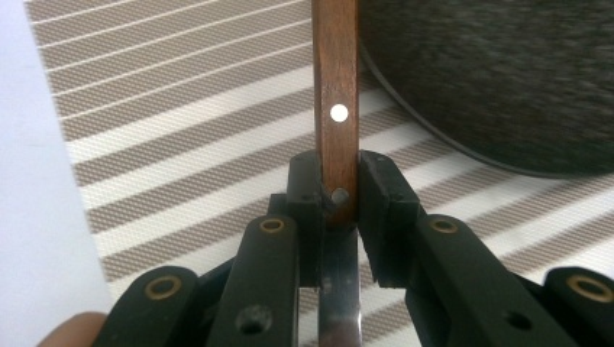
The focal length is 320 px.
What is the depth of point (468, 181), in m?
0.159
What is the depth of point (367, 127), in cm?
15.9
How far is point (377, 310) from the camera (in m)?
0.146
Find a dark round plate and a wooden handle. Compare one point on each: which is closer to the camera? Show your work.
Dark round plate: pixel (495, 68), depth ≈ 16.1 cm
Wooden handle: pixel (338, 130), depth ≈ 9.8 cm
Depths: 9.8 < 16.1
Answer: wooden handle
